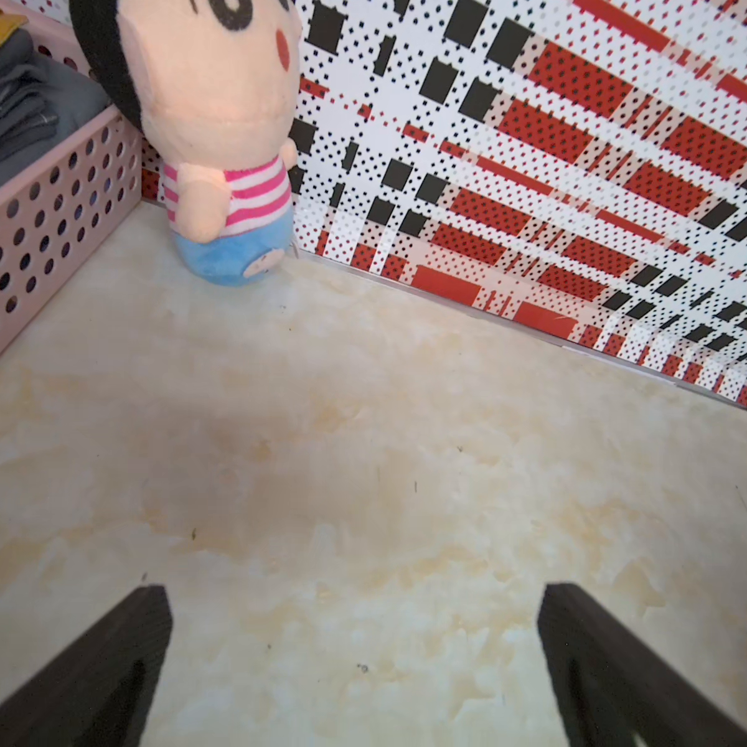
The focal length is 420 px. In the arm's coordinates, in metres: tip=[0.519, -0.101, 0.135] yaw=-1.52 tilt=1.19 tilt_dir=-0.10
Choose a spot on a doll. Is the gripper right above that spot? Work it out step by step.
Doll: at (195, 63)
Going straight down, the gripper lands at: (256, 669)
Error right in the image ≈ -0.078 m
Error up in the image ≈ 0.191 m
Image right, in the arm's axes = (cos(yaw), sin(yaw)) = (cos(-1.52), sin(-1.52)) = (0.051, -0.999)
Image up, in the arm's axes = (-sin(yaw), cos(yaw)) = (0.999, 0.051)
Move = error right × image right + error up × image up = -0.078 × (0.051, -0.999) + 0.191 × (0.999, 0.051) = (0.187, 0.088) m
Goal = tip + move = (0.519, -0.101) + (0.187, 0.088) = (0.706, -0.013) m
Length of the move = √(0.187² + 0.088²) = 0.207 m
Lined up (within 0.02 m)? 0.207 ≥ 0.02, so no
